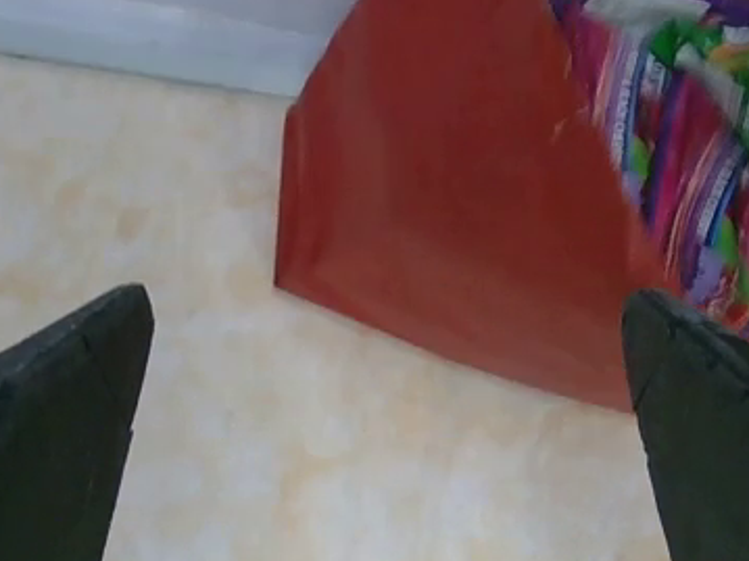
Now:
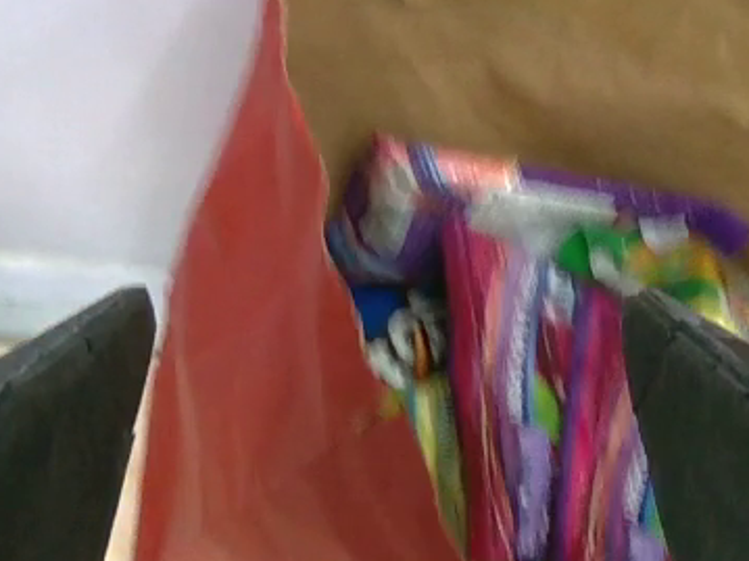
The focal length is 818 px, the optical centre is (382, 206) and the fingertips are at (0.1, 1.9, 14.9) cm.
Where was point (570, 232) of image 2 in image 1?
[663, 26]
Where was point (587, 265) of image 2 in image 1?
[673, 56]
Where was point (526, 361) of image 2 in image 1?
[627, 123]
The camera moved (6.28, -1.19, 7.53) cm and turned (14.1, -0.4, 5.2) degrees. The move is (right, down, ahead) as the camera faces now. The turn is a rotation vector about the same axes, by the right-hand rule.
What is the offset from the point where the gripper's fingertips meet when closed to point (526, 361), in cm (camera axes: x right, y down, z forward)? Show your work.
Same point in image 1: (627, 123)
Lens distortion: small
With the camera's turn undone = (627, 123) rotated by (-14.1, 0.4, -5.2) degrees = (634, 303)
Disparity in x = 634 - 526 = 108 px
Pixels from centre = 634 - 382 = 252 px
Depth = (focal length · move right - pixels from centre · move ahead) / disparity = (818 · 6.28 - 252 · 7.53) / 108 = (5137.04 - 1897.56) / 108 = 3239.48 / 108 = 30.0 cm
Right of the camera = (x - centre x) · depth / focal length = (526 - 382) · 30.0 / 818 = 5.3 cm
Down from the camera = (y - centre y) · depth / focal length = (361 - 206) · 30.0 / 818 = 5.7 cm
Offset = (right, down, depth) - fingertips = (5.3, 5.7, 30.0) - (0.1, 1.9, 14.9) = (5.2, 3.8, 15.1) cm
If I closed now, would that point be between the fingertips? no
